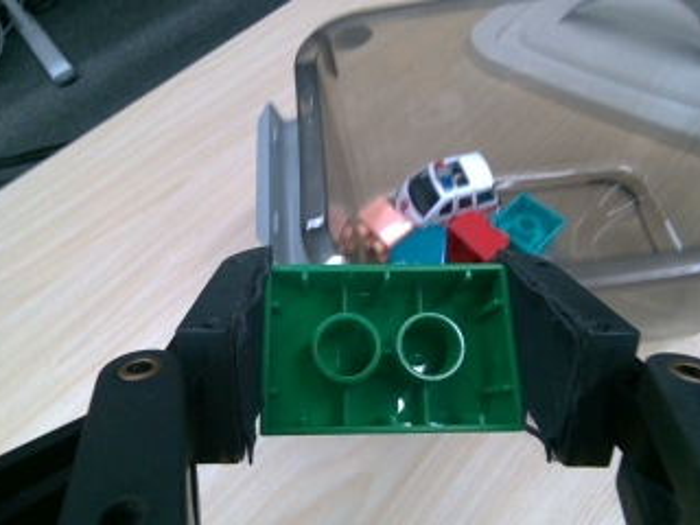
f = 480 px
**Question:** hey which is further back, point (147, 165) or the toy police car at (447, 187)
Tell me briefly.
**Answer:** Point (147, 165), by depth.

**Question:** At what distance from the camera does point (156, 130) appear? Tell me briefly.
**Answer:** 0.401 m, roughly.

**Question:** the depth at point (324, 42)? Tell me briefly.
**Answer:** About 0.233 m.

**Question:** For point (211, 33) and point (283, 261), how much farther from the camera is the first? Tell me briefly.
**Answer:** Around 1.343 m, I think.

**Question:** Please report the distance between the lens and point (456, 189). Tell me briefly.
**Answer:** Maybe 0.284 m.

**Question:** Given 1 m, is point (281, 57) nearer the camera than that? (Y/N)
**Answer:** Y

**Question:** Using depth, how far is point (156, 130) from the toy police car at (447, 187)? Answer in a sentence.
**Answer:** I'd say 0.260 m.

